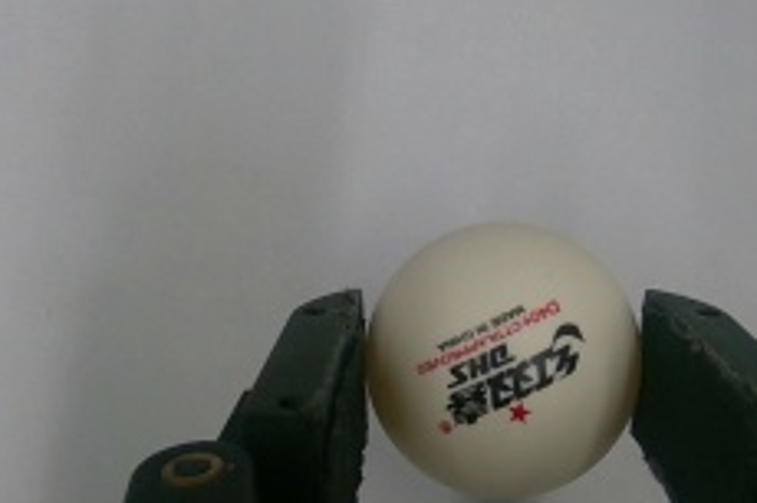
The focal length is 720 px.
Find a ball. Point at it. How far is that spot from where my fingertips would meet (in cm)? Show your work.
Where the fingertips would meet: pixel (502, 350), depth ≈ 11.4 cm
Ball: pixel (501, 359), depth ≈ 7.7 cm
Forward = object depth - fingertip depth = 7.7 - 11.4 = -3.7 cm
Right of the fingertips ≈ -0.3 cm
Down from the fingertips ≈ -0.1 cm
Total distance = sqrt(forward^2 + right^2 + down^2) = sqrt((-3.7)^2 + (-0.3)^2 + (-0.1)^2) = 3.7 cm
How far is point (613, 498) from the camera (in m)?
0.149
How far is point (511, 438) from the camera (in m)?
0.078
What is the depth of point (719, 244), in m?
0.153
